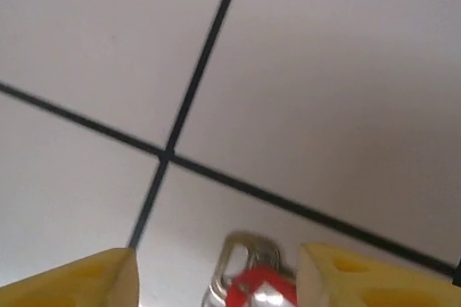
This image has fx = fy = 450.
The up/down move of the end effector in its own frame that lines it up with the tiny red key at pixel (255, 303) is 5.0 cm down.
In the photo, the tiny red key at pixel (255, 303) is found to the right of the gripper.
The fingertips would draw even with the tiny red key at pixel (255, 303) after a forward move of 3.3 cm.
